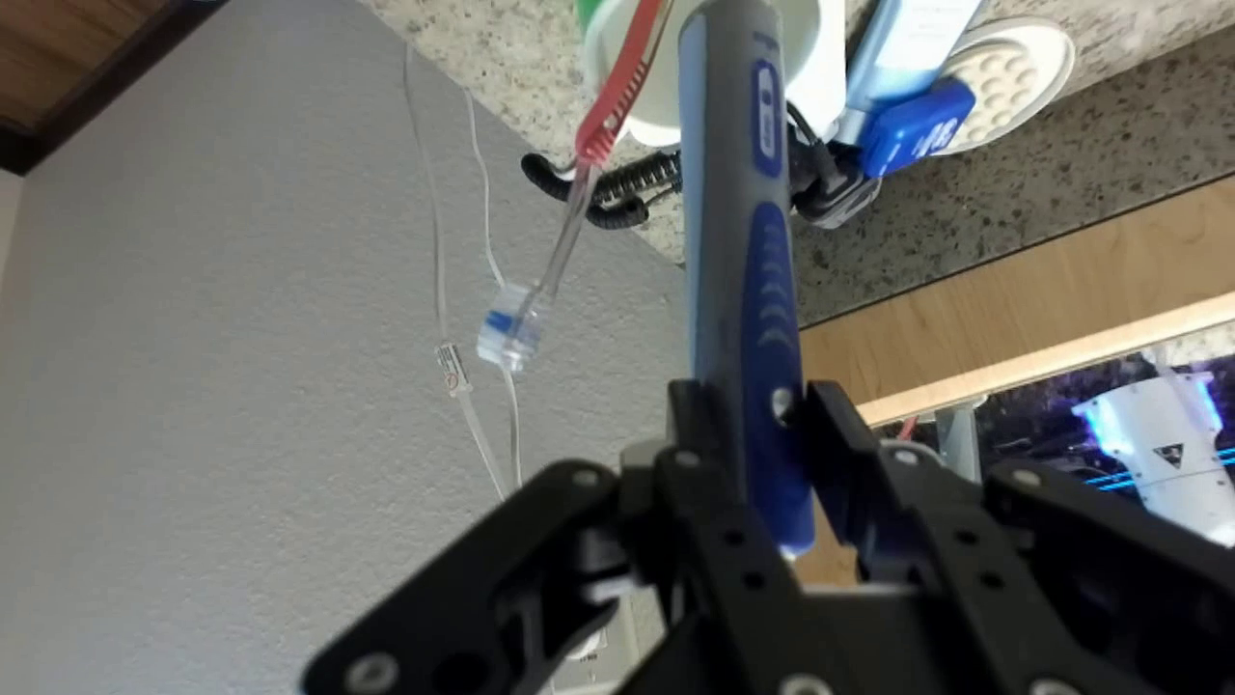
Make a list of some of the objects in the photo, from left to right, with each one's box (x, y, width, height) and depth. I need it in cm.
1. black coiled cord: [521, 152, 160, 78]; 43.0 cm
2. white cup: [577, 0, 268, 148]; 22.3 cm
3. white soap dish: [933, 17, 143, 139]; 35.8 cm
4. white robot device: [1073, 373, 162, 174]; 103.8 cm

